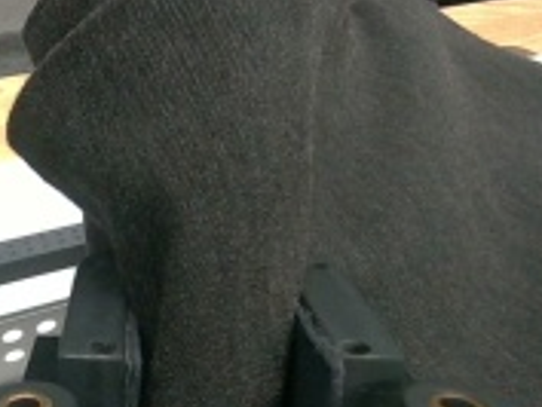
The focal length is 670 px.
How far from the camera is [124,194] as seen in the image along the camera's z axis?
0.288 ft

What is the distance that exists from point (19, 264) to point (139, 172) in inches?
6.63

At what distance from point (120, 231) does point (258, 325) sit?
0.023 metres

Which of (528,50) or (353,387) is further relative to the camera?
(528,50)

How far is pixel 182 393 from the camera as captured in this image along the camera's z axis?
0.270ft

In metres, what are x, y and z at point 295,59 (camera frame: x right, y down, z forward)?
(0.003, -0.019, 0.091)

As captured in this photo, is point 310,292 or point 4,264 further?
point 4,264

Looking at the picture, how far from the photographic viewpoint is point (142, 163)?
3.40 inches

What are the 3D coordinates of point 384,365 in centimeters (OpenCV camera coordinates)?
(1.3, 1.9, 7.9)

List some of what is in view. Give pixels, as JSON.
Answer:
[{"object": "cloth", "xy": [353, 179]}]

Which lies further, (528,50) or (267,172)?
(528,50)

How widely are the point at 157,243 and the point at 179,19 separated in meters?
0.029

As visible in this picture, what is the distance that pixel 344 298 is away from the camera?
9.3 centimetres

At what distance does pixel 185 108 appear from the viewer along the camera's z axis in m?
0.086

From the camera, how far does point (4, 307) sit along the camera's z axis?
0.878 ft

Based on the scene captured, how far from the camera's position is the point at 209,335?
83 millimetres

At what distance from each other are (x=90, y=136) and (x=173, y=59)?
1.5cm

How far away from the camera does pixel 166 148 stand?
0.282 feet
